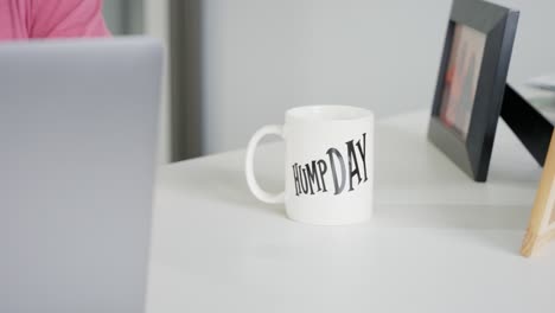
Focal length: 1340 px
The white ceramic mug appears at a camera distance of 1.14 m.
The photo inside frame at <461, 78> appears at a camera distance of 1.42 m.
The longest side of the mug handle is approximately 0.07 m.
